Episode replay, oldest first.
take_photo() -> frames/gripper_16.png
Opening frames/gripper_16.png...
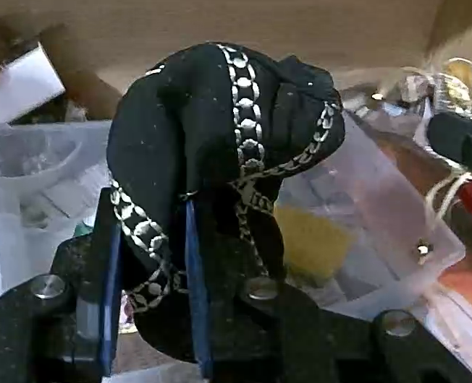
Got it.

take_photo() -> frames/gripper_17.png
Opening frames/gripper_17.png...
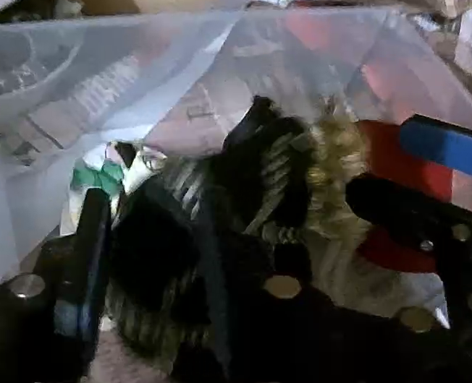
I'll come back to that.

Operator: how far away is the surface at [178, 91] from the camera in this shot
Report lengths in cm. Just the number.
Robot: 25.7
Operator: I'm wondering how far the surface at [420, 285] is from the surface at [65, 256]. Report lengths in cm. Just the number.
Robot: 18.5
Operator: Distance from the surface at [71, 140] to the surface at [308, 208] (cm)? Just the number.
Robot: 12.5
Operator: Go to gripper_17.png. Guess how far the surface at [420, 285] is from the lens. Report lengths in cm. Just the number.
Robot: 21.6
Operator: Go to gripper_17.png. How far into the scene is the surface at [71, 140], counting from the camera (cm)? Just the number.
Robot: 21.9
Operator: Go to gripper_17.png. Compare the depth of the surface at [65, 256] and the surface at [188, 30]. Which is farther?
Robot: surface at [188, 30]
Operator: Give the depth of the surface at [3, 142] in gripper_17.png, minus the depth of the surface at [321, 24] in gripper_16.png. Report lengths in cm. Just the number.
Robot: -20.9
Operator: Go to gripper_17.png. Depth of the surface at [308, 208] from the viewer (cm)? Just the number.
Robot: 18.0
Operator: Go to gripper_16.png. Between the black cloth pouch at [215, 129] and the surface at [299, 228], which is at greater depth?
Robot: surface at [299, 228]
